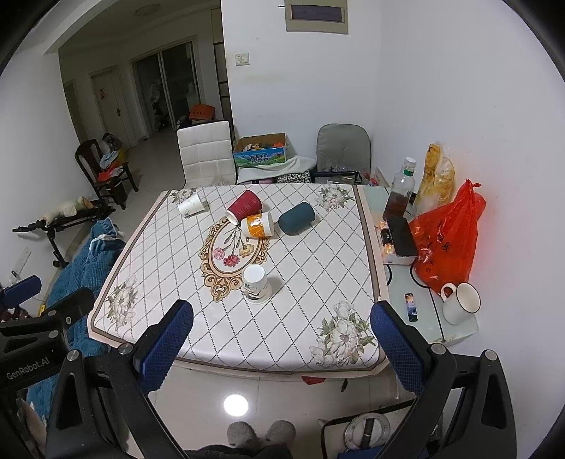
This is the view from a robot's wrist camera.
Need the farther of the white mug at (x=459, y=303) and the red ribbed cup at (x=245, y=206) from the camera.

The red ribbed cup is more distant.

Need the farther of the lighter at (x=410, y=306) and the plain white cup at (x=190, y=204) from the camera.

The plain white cup is more distant.

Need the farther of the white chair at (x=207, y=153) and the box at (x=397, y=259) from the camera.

The white chair is more distant.

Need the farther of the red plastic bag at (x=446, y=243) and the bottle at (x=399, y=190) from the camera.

The bottle is more distant.

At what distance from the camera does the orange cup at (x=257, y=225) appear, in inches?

25.2 inches.

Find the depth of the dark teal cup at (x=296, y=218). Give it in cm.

Approximately 67.1 centimetres.

